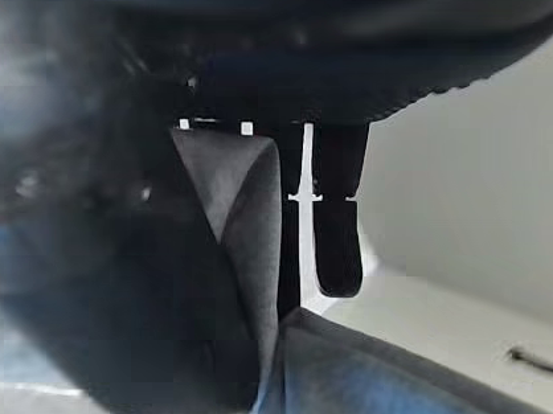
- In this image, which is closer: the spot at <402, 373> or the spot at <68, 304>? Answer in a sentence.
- For the spot at <402, 373> versus the spot at <68, 304>, closer to the camera is the spot at <68, 304>.
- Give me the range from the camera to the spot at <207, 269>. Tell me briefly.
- The spot at <207, 269> sits 7.1 centimeters from the camera.
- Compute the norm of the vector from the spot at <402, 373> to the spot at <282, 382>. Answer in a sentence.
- distance from the spot at <402, 373> to the spot at <282, 382> is roughly 3.0 centimeters
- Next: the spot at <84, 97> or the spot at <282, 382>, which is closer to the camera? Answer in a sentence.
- Between the spot at <84, 97> and the spot at <282, 382>, the one that comes first in depth is the spot at <84, 97>.
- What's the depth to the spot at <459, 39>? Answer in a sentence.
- The estimated depth of the spot at <459, 39> from the camera is 6.6 centimeters.
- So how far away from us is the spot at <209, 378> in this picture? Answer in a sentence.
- From the lens, the spot at <209, 378> is about 7.7 centimeters away.
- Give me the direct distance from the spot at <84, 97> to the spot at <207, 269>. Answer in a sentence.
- The actual distance between the spot at <84, 97> and the spot at <207, 269> is close to 3.4 centimeters.
